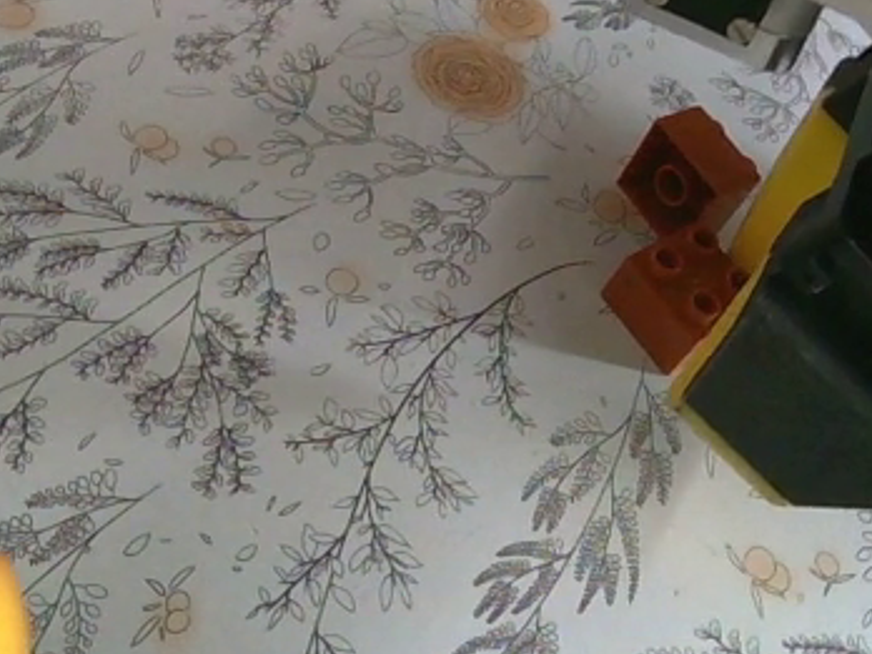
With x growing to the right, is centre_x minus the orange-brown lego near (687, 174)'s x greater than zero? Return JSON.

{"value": "no"}

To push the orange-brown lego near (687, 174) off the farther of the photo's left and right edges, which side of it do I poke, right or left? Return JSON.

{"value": "right"}

